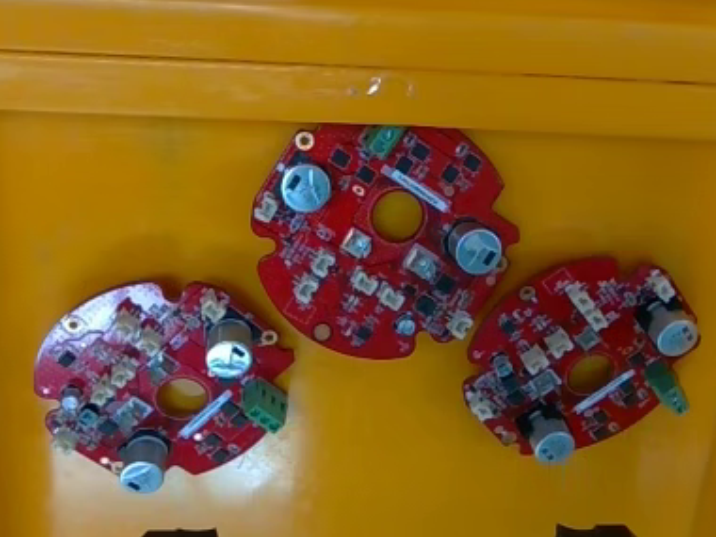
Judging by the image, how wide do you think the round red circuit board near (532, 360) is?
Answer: 8.9cm.
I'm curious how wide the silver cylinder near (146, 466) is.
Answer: 1.5cm.
